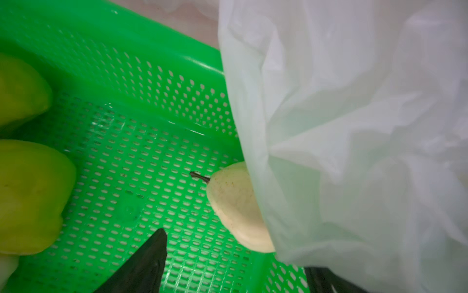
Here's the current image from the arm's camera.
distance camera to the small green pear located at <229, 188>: 132 mm
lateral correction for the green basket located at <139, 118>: left
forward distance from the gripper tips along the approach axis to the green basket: 105 mm
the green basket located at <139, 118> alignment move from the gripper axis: left 101 mm / up 32 mm
